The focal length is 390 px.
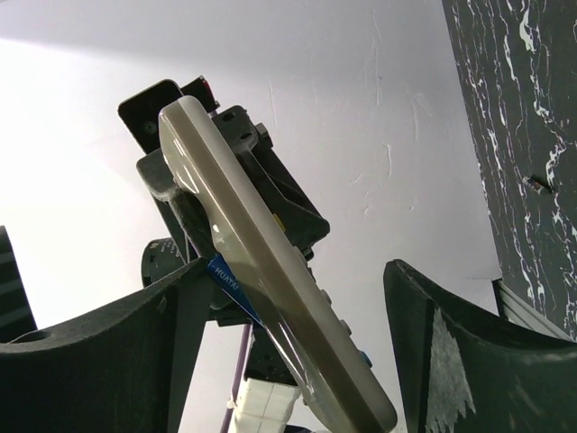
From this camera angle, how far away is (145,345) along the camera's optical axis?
9.3 cm

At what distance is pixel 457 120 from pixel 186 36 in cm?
51.2

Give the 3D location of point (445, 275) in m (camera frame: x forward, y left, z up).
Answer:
(0.708, -0.294, -0.110)

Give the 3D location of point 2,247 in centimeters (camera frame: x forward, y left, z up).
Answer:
(213.5, 148.9, -16.3)

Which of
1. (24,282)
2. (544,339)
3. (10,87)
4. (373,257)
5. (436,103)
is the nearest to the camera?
(544,339)

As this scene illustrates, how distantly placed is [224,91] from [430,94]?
372 millimetres

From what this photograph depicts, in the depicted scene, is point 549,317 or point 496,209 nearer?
point 549,317

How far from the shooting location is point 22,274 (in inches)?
33.50

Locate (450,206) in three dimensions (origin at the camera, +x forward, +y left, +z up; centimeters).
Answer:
(68.9, -29.4, 1.9)

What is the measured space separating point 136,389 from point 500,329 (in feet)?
0.26

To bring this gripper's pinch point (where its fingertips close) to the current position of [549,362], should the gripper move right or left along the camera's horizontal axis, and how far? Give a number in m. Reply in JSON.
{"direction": "right", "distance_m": 0.028}

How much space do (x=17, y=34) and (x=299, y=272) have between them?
0.91 metres

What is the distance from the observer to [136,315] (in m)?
0.09

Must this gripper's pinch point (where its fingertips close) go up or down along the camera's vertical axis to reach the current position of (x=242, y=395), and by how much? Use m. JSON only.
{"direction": "down", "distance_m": 0.143}

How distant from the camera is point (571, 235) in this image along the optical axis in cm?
39.3

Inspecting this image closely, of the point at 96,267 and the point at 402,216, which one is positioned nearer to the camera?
the point at 402,216

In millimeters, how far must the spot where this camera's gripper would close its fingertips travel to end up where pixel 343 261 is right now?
600

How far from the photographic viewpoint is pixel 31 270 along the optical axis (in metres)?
0.85

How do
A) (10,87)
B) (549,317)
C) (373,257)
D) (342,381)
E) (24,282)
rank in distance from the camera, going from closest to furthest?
1. (342,381)
2. (549,317)
3. (373,257)
4. (10,87)
5. (24,282)

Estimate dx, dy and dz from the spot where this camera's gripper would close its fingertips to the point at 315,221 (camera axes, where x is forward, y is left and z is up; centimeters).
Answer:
(3.6, -1.0, 1.7)

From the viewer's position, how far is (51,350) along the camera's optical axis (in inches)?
2.48

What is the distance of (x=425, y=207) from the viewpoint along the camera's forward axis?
2.288ft

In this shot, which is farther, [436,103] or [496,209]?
[436,103]

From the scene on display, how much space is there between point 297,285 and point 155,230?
0.71 meters

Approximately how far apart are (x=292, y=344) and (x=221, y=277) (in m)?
0.04

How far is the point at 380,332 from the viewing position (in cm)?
74.4

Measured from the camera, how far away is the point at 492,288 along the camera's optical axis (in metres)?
0.70
